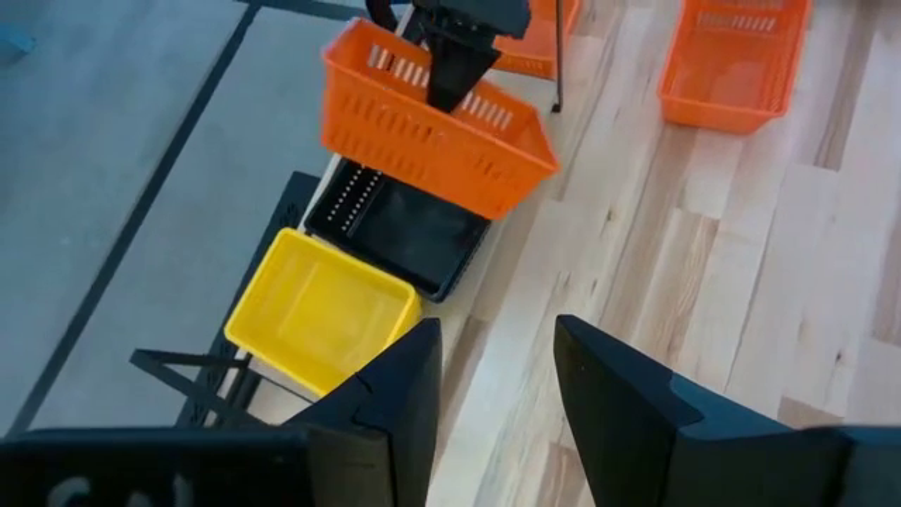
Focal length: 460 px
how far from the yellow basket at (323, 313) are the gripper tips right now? 374 mm.
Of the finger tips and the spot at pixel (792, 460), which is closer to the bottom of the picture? The spot at pixel (792, 460).
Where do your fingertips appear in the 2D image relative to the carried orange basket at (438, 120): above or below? Below.
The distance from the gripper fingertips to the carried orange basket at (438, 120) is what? 180 mm.
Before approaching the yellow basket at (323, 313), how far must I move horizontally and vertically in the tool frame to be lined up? 143 mm left and 151 mm down.
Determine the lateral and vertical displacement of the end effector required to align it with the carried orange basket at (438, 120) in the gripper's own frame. 20 mm left and 41 mm up.
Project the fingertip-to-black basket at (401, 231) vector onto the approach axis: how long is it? 371 mm.
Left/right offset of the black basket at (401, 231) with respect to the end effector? 68 mm left.
